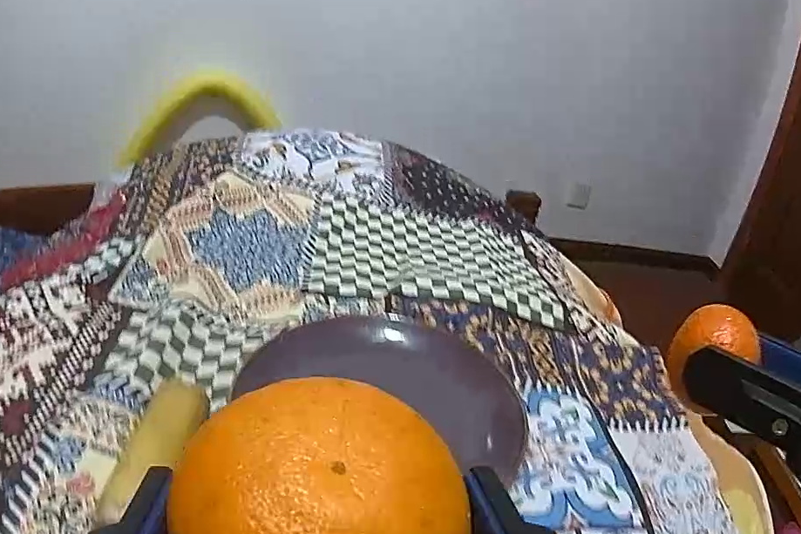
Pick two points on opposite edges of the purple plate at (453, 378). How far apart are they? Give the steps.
Actual span: about 18.6 cm
Edge pixels: (272, 340), (525, 423)
Apparent span = sqrt((525 - 272)^2 + (423 - 340)^2) = 266 px
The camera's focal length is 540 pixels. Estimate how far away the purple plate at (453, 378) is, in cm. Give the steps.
Distance from the camera = focal length * actual span / apparent span = 540 * 18.6 / 266 = 37.8 cm
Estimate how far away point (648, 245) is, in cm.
189.8
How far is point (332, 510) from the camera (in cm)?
8.6
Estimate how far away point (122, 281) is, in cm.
44.5
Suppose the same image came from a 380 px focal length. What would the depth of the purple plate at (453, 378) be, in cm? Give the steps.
Distance from the camera = focal length * actual span / apparent span = 380 * 18.6 / 266 = 26.6 cm
